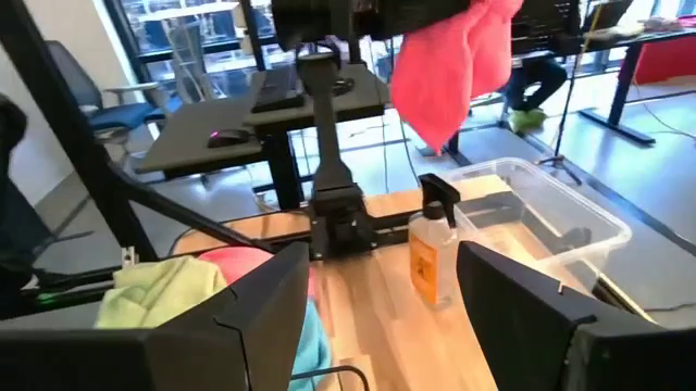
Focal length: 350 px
Estimate depth: the surface at 412,104.
=> Roughly 0.37 m.
Which is closest to the camera between the surface at 493,155 and the surface at 532,218?
=> The surface at 532,218.
How far does the camera sit from the surface at 545,343?
=> Roughly 0.07 m.
Say the depth of the surface at 634,19.
=> Roughly 2.50 m.
Depth to the surface at 495,111, please.
=> Roughly 3.38 m.
Give the 3D distance separating the surface at 545,343 and the surface at 532,218.
=> Roughly 0.66 m.
